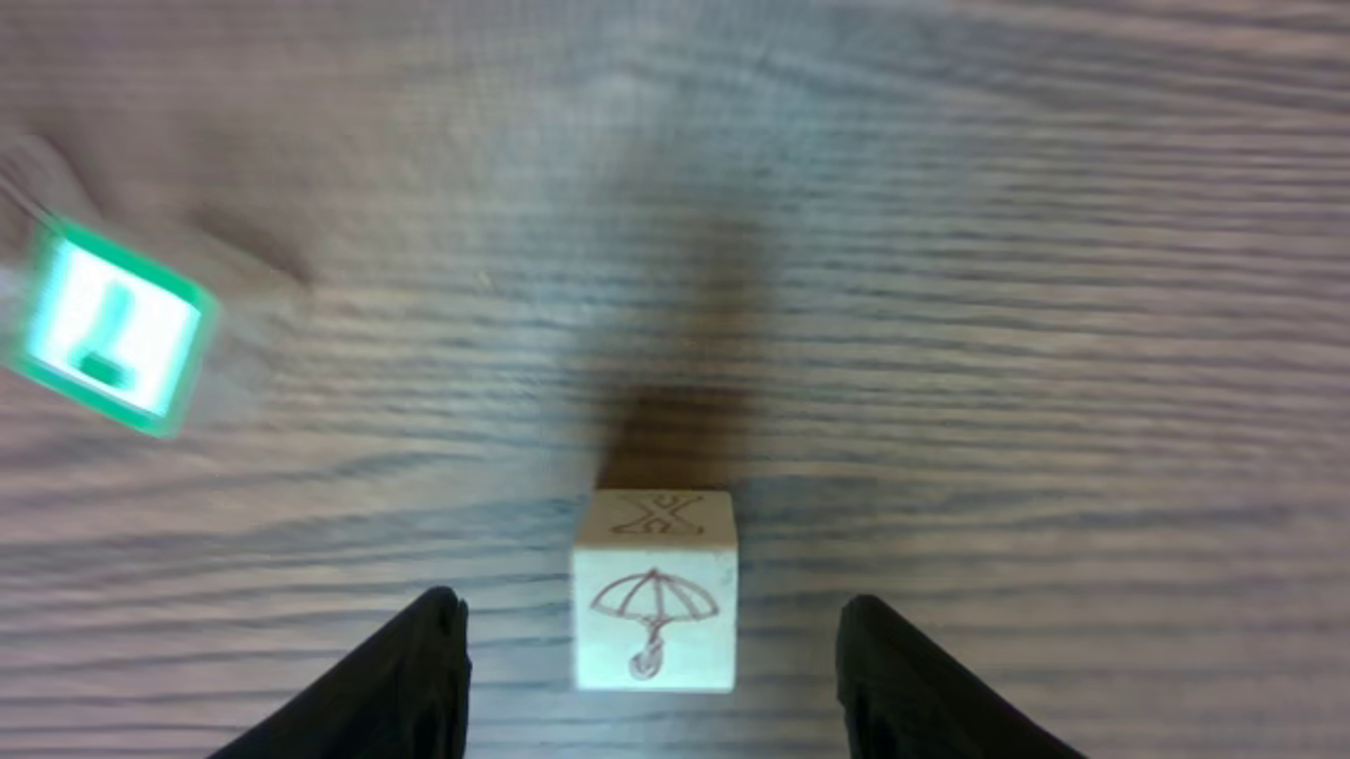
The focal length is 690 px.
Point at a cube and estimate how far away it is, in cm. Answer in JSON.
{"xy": [654, 551], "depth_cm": 12.2}
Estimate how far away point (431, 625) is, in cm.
8.2
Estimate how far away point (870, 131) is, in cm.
13.8
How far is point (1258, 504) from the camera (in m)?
0.15
